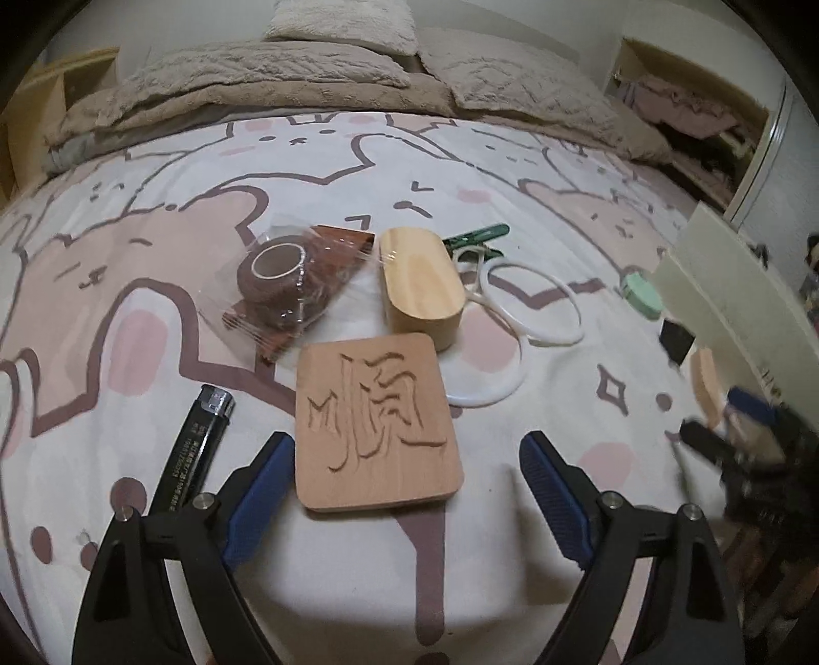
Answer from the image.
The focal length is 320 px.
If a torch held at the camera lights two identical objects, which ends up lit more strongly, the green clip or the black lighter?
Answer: the black lighter
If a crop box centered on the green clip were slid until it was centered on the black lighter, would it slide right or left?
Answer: left
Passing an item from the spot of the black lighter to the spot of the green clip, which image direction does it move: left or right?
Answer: right
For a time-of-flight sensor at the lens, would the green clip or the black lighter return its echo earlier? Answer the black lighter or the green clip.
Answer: the black lighter
